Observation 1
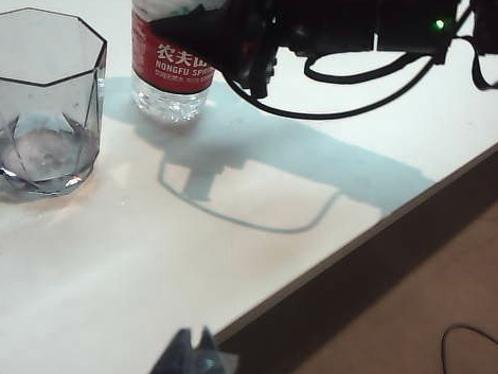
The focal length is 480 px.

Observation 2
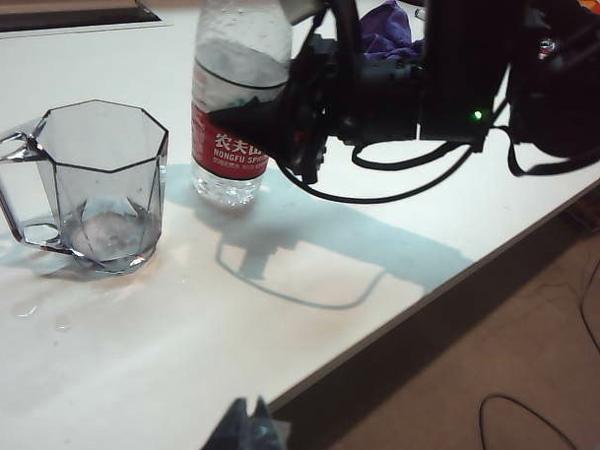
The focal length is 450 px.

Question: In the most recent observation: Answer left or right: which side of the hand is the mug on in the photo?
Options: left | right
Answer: left

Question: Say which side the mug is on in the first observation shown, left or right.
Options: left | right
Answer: left

